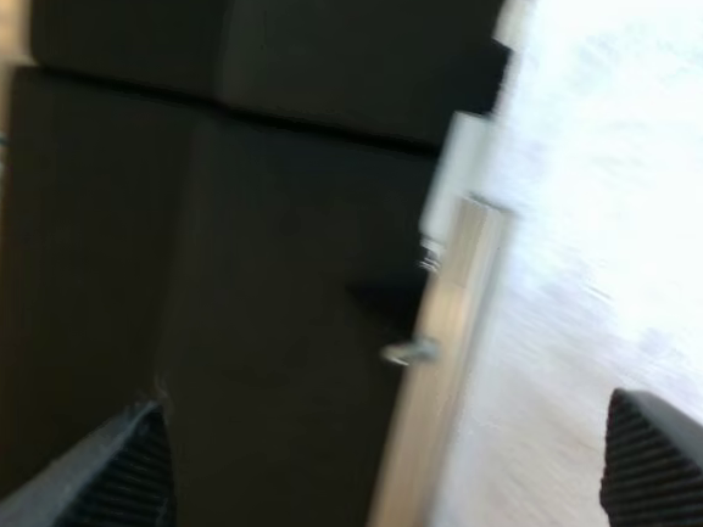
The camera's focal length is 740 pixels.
1. From this vantage point, how far off is point (668, 429)? (in centimetres) Just the number.
9.2
2. What's the z-distance of point (518, 76) from the camera? (in centimetres) Just the number.
56.8
3. How long would a straight line from point (308, 79) to point (597, 446) be? (in centimetres) Just the number.
60.5
4. Point (182, 0) is how far from the camera? (in centimetres) Just the number.
84.7
5. distance point (518, 76) and point (244, 184)
(in centimetres) Just the number.
41.3
6. At what distance from the camera does point (308, 79) appear? (in centimetres) Just the number.
87.1
7. Along the viewing direction, how far away is point (244, 184)? (in centimetres) Just the number.
89.0
8. If I'm looking through this camera, how far away is point (597, 446)? (in centimetres) Just the number.
38.0
